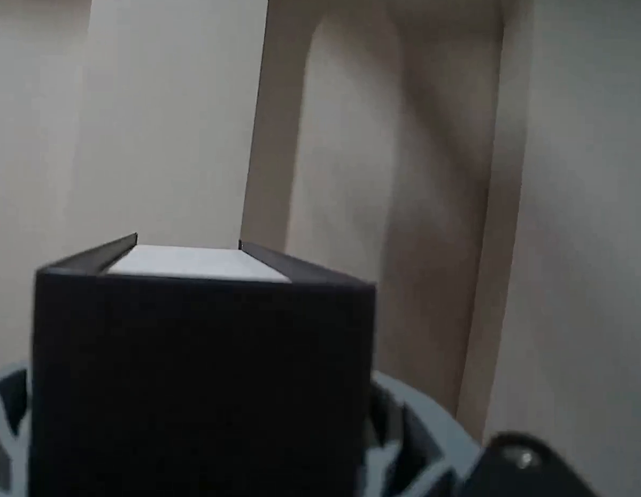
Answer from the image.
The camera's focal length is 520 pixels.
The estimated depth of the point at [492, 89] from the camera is 1.8 m.
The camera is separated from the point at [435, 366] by 1.8 m.
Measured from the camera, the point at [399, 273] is 1.7 m away.
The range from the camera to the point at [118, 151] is 1.3 m.
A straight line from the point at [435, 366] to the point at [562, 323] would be 0.4 m long.
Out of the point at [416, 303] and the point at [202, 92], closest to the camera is the point at [202, 92].
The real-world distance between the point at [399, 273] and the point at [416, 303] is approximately 0.1 m.
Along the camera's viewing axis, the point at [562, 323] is 1.6 m out.
